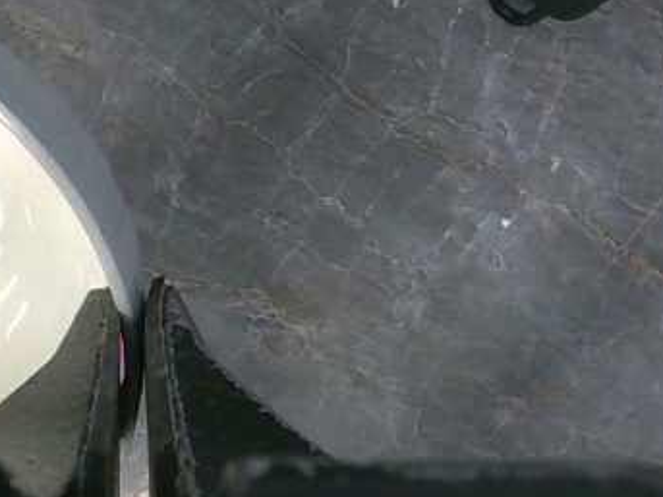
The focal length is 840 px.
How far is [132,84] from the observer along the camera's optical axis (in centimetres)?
26.8

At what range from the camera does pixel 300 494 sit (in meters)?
0.035

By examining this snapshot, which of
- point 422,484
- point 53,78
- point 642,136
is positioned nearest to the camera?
point 422,484

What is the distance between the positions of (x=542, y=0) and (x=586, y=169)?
0.061 metres

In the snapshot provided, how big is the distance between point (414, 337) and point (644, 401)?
7.3cm

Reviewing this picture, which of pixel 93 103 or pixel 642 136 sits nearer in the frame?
pixel 93 103

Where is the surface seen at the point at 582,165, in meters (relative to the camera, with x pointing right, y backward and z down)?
(0.077, -0.287, -0.027)

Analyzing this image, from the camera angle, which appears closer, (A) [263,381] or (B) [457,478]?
(B) [457,478]

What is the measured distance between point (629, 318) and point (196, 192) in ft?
0.466

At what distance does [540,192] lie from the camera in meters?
0.285

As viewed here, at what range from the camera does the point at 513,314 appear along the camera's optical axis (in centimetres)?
28.6

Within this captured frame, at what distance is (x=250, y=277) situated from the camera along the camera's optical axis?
27.5cm

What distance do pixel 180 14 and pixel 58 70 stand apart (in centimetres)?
4.5

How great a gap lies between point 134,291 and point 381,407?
16.5 cm

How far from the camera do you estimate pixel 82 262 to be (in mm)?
162

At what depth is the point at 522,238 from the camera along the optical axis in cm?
28.5

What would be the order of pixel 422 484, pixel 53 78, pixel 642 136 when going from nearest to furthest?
pixel 422 484 → pixel 53 78 → pixel 642 136

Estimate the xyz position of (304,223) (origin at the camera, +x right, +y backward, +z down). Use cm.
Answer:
(-1.0, -27.7, -0.8)

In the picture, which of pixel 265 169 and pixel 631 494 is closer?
pixel 631 494

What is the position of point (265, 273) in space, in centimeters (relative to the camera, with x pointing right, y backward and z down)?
(-2.2, -27.6, 0.8)

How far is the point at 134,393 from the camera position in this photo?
9.3cm

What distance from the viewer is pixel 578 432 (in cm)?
28.9
